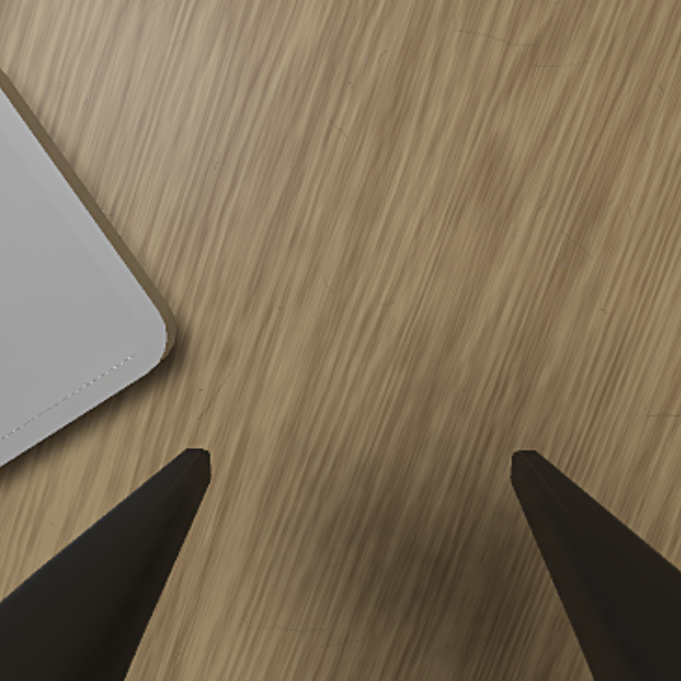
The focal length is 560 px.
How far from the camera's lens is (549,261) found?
23.5 centimetres

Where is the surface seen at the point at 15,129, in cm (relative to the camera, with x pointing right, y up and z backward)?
(-10.9, 7.1, -19.1)

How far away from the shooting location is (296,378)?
233 mm

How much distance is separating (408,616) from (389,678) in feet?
0.100

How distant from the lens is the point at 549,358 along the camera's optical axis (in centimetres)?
24.2

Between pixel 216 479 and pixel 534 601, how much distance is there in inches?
6.17

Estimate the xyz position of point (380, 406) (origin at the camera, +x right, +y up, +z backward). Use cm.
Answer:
(1.8, -2.7, -23.8)

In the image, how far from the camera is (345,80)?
215 mm

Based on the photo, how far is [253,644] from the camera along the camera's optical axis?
0.822ft

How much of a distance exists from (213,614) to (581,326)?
0.661 ft

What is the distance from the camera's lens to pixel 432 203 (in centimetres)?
22.6

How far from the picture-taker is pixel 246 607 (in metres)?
0.247

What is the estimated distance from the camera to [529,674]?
26.7 centimetres

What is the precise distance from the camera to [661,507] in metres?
0.259

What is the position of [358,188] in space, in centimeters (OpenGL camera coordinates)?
(0.8, 6.1, -22.2)
